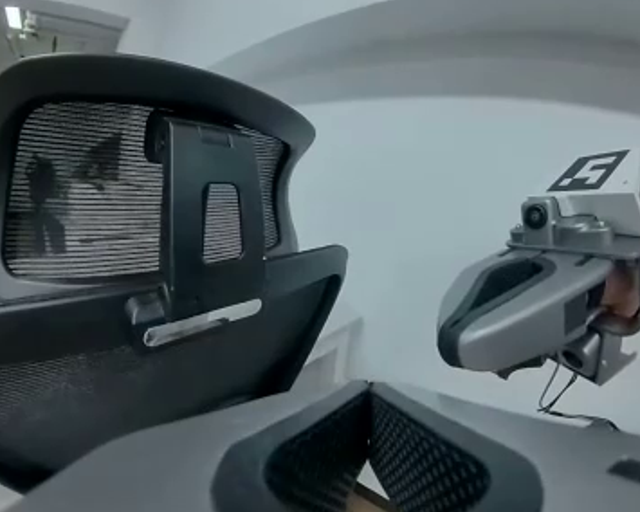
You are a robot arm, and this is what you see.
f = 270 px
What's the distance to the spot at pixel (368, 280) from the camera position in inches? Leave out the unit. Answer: 24.7
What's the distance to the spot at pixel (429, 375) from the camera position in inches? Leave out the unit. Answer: 22.2
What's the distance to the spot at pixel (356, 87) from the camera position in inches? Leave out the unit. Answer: 21.3
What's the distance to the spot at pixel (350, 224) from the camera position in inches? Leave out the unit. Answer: 24.9
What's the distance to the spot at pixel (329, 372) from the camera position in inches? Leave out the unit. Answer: 28.4
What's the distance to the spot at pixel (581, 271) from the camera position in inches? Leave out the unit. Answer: 4.4
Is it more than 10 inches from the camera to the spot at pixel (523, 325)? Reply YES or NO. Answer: NO
